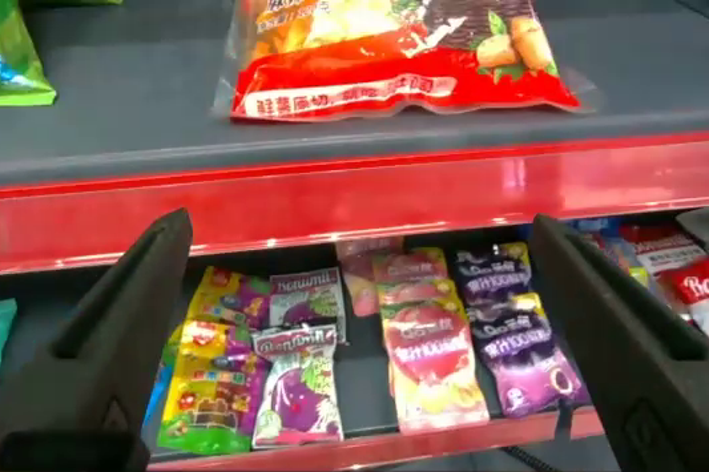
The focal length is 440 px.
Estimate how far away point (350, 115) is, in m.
0.219
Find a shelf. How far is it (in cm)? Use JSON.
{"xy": [303, 200], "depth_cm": 20.6}
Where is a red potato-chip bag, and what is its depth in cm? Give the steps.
Location: (398, 60)
Edge pixels: (244, 61), (554, 61)
Size in pixels = 554 - 244 = 310 px
Physical size ≈ 15.6 cm
Depth = focal length * physical size / size in pixels = 440 * 15.6 / 310 = 22.1 cm
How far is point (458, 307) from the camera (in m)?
0.586
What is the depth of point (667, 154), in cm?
22.1
